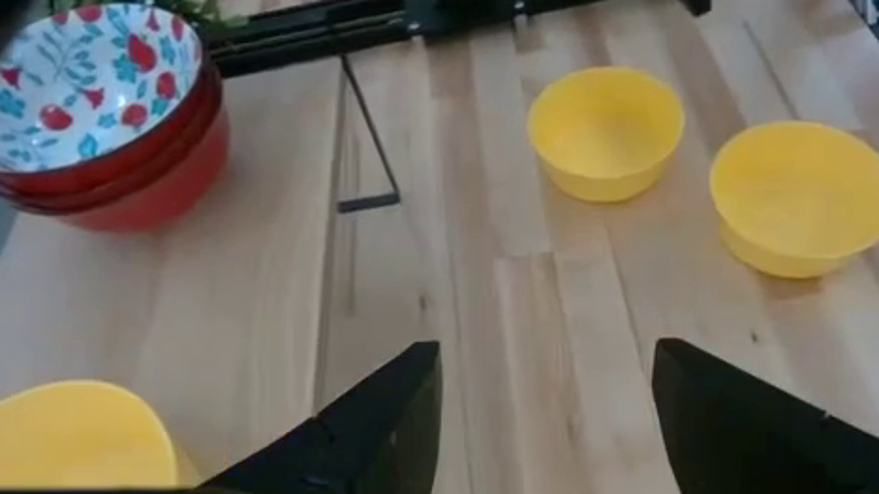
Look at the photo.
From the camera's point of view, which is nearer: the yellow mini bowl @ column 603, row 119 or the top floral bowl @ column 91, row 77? The top floral bowl.
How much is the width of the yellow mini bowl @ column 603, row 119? Roughly 115 mm.
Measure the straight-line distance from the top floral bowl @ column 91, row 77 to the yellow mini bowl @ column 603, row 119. Roughly 363 mm.
